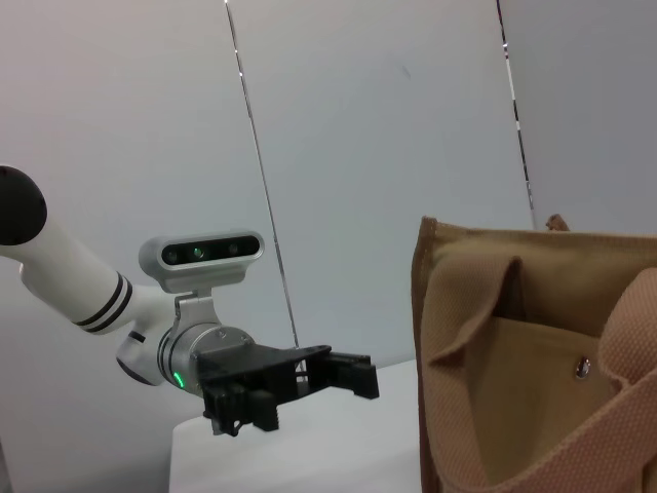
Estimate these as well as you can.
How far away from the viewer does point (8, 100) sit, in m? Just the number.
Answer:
0.801
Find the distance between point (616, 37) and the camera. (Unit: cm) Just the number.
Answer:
72.3
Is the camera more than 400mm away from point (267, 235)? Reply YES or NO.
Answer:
YES
